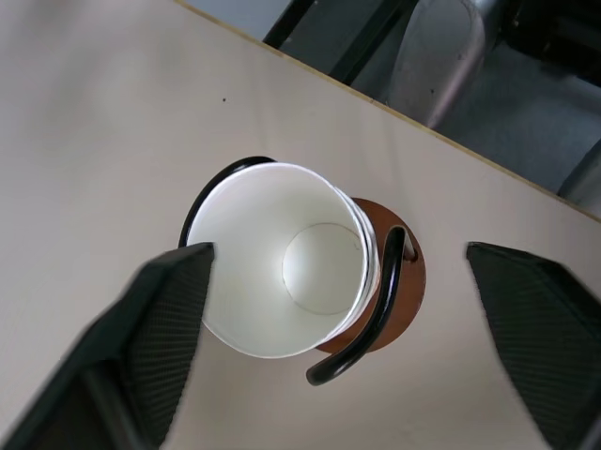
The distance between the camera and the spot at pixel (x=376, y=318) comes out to 13 cm.
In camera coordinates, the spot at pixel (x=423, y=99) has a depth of 54 cm.
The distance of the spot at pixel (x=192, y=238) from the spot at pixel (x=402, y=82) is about 48 cm.
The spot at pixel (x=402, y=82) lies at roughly 54 cm from the camera.
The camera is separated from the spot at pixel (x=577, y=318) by 6 cm.
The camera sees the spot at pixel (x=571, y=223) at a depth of 22 cm.
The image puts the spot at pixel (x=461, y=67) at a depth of 48 cm.
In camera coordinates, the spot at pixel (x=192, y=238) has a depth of 16 cm.
